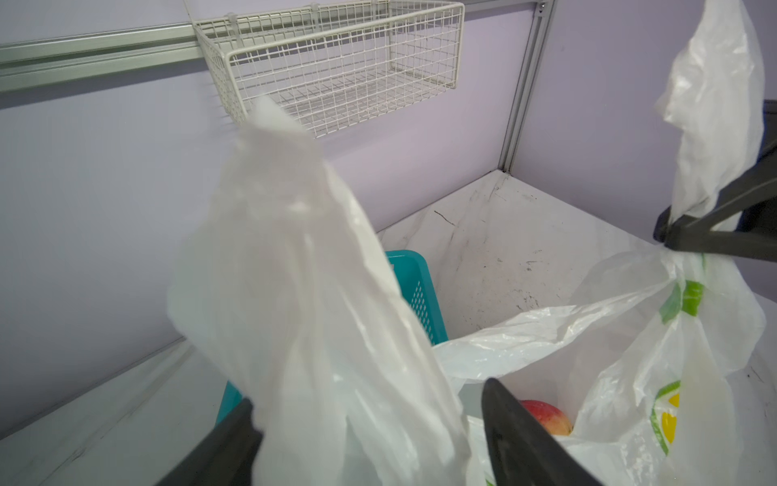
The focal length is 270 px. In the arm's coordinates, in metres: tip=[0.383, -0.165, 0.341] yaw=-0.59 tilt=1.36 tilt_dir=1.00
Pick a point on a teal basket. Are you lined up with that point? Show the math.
Teal basket: pixel (408, 264)
Going straight down, the gripper lands: below the picture
Offset right in the picture ≈ 0.032 m
Offset up in the picture ≈ 0.279 m
Picture right, in the arm's axes = (cos(yaw), sin(yaw)) = (cos(-0.59), sin(-0.59)) = (0.831, -0.556)
Picture up, in the arm's axes = (-sin(yaw), cos(yaw)) = (0.556, 0.831)
Move = offset right · picture right + offset up · picture up = 0.032 · (0.831, -0.556) + 0.279 · (0.556, 0.831) = (0.182, 0.214) m
New position = tip + move = (0.383, -0.165) + (0.182, 0.214) = (0.565, 0.049) m
Distance to move = √(0.182² + 0.214²) = 0.281 m
Lined up (within 0.02 m)? 0.281 ≥ 0.02, so no
